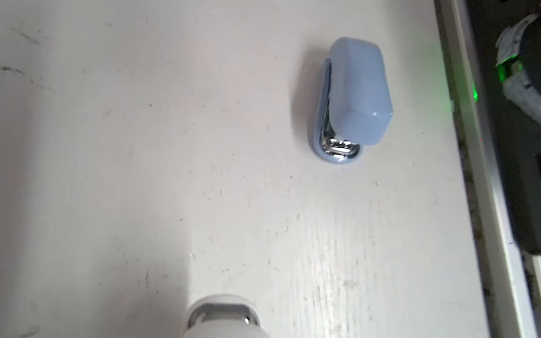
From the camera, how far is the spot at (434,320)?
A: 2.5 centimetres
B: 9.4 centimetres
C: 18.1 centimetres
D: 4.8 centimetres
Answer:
C: 18.1 centimetres
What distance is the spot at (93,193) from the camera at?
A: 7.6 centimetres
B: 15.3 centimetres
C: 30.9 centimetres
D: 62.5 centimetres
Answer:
B: 15.3 centimetres
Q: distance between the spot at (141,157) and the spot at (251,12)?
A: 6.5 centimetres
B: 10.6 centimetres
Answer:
B: 10.6 centimetres
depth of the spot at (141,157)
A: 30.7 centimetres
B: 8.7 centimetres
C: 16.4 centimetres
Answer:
C: 16.4 centimetres
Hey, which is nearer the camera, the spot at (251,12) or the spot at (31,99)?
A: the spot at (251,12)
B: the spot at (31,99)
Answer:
B: the spot at (31,99)
